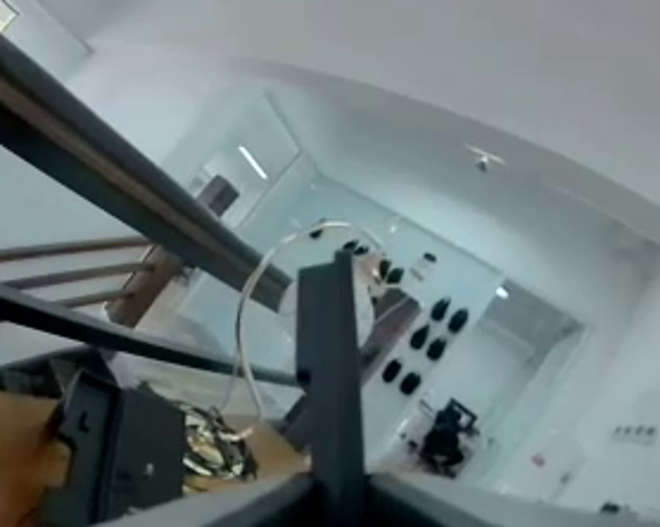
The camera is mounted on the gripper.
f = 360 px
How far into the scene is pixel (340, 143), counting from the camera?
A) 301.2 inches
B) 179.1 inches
B)
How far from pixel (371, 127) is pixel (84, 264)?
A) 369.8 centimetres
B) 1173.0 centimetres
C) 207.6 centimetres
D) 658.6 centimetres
A)
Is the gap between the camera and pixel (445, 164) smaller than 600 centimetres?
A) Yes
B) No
A)
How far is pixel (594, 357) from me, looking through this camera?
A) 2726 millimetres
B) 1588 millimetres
A)
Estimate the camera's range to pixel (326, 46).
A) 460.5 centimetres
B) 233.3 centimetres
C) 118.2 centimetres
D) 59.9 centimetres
B)
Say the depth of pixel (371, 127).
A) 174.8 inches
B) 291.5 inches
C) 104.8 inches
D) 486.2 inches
A)
